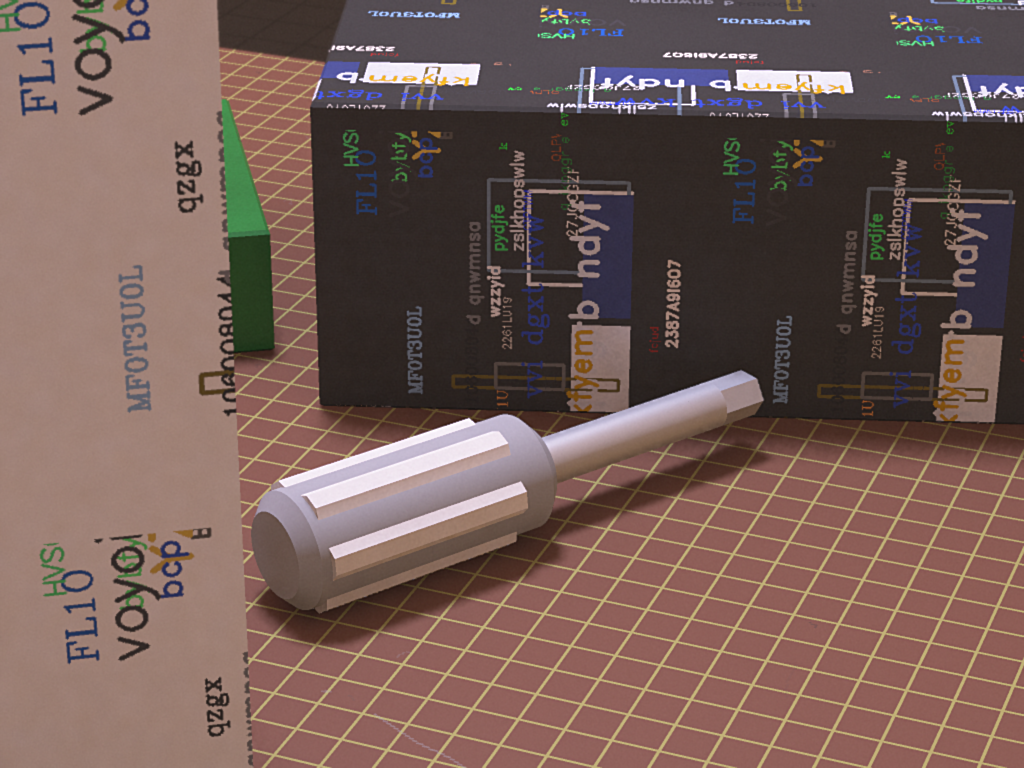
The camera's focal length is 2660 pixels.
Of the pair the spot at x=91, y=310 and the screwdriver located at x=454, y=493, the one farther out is the screwdriver located at x=454, y=493.
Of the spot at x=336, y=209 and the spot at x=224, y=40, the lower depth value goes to the spot at x=336, y=209.
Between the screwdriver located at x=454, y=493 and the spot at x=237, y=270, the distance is 0.107 m.
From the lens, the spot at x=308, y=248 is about 0.629 m away.
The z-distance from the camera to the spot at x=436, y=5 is 0.579 m.
